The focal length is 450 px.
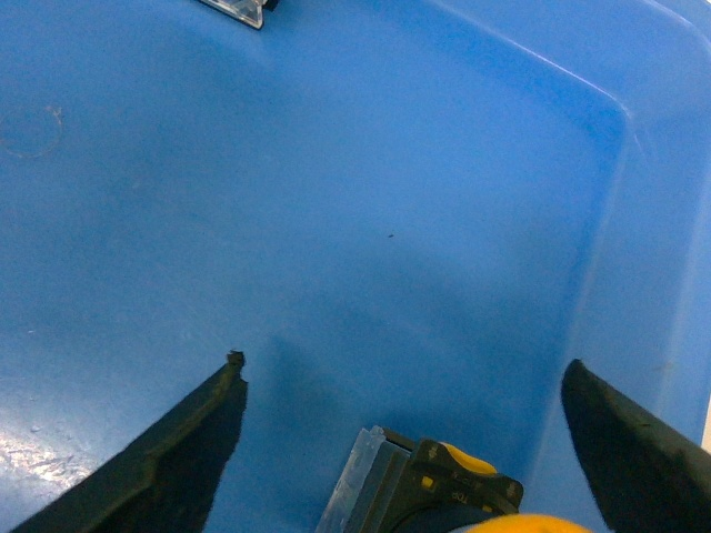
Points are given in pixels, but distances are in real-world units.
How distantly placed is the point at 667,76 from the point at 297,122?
0.425 ft

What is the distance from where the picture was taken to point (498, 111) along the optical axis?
0.157m

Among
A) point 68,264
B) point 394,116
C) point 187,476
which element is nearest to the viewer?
point 187,476

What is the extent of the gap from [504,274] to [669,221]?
0.052 m

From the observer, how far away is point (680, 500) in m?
0.069

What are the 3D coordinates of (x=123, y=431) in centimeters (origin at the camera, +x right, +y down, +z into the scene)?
(-5.9, 3.7, 10.9)

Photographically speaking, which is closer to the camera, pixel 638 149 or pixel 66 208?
pixel 66 208

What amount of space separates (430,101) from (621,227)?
0.252 ft

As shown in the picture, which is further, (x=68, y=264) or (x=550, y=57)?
(x=550, y=57)

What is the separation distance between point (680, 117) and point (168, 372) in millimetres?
182

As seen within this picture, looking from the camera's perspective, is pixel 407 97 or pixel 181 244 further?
pixel 407 97

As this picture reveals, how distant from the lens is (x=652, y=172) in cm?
15.1

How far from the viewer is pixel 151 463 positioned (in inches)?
2.69

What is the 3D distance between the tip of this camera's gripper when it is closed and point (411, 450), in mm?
20

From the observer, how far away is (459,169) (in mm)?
148

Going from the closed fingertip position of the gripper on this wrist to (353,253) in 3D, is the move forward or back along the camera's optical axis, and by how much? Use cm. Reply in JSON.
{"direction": "forward", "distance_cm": 3.2}

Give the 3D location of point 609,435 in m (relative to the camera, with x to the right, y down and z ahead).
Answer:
(0.046, 0.029, 0.084)

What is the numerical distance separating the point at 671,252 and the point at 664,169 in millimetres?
35

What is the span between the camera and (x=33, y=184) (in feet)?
0.387

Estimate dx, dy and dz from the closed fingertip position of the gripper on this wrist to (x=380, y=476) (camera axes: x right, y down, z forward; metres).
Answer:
(-0.005, 0.026, 0.008)

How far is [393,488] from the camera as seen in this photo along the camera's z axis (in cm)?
10.5

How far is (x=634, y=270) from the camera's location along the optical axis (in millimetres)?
138

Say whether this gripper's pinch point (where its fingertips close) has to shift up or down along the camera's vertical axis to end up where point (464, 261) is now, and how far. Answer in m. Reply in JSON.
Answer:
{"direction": "up", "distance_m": 0.029}

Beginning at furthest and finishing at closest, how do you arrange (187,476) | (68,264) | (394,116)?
1. (394,116)
2. (68,264)
3. (187,476)

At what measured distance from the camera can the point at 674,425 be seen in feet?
0.363

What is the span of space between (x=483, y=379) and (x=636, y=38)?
128 mm

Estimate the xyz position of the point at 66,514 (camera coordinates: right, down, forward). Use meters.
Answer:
(-0.040, 0.032, 0.060)
